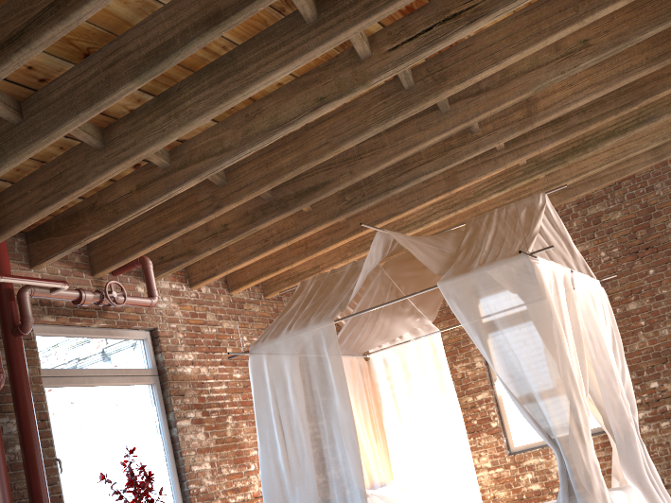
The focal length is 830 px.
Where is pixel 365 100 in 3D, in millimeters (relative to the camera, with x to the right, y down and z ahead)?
(205, -1009, 5764)

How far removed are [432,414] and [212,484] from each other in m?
2.01

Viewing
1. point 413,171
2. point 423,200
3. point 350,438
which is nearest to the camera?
point 350,438

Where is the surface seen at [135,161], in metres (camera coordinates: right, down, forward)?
(-1.20, -0.54, 5.23)

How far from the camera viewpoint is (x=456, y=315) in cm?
530

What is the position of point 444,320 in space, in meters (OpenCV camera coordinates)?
(1.20, 0.76, 9.12)

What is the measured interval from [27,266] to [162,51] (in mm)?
2736

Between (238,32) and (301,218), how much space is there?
2.77 metres

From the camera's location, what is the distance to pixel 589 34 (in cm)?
562

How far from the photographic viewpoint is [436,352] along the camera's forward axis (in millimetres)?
7271

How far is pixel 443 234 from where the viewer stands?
6.17 meters

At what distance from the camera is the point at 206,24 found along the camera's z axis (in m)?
4.20

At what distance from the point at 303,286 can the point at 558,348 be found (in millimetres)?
2517

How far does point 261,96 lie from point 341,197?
1853 millimetres

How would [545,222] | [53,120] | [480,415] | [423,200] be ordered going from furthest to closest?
[480,415]
[423,200]
[545,222]
[53,120]

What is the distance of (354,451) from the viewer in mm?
5468

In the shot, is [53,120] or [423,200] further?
[423,200]

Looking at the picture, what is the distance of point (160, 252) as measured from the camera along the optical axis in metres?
7.35

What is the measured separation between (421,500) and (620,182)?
12.3ft

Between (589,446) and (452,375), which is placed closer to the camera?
(589,446)

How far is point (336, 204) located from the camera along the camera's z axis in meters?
7.18

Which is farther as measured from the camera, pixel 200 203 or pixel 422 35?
pixel 200 203

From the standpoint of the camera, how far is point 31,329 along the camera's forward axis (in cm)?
576
